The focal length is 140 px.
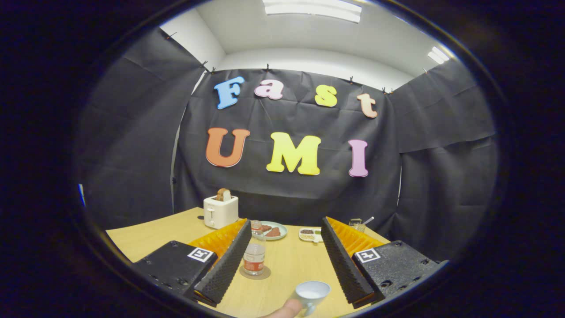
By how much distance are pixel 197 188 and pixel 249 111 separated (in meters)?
0.727

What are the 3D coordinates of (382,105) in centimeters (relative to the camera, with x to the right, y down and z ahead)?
(88.0, -62.8, 101.3)

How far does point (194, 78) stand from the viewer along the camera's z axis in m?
0.843

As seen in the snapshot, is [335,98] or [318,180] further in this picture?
[335,98]

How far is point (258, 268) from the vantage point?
281 mm

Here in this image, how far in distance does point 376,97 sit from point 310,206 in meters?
1.274

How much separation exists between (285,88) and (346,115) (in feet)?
1.774

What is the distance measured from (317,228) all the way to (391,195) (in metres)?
0.708

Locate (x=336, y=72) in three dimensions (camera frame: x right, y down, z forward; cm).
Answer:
(49.1, -103.8, 108.3)

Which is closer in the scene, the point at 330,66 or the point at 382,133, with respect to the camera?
the point at 382,133

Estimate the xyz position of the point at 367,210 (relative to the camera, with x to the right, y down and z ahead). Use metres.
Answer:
(0.593, 0.391, 0.901)

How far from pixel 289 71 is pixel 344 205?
132.7cm

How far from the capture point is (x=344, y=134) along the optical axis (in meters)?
0.973

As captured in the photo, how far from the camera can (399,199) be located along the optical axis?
88.3 cm

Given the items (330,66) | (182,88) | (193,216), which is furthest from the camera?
(330,66)

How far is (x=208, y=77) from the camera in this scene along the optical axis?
960 millimetres

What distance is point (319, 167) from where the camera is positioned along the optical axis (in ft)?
3.032

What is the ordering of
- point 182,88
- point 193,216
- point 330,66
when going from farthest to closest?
1. point 330,66
2. point 182,88
3. point 193,216

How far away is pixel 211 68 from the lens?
99.0 centimetres

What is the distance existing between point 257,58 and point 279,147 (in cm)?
114.0

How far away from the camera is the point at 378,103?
3.363 feet

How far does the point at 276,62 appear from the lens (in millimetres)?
1064

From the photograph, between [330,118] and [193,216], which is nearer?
[193,216]
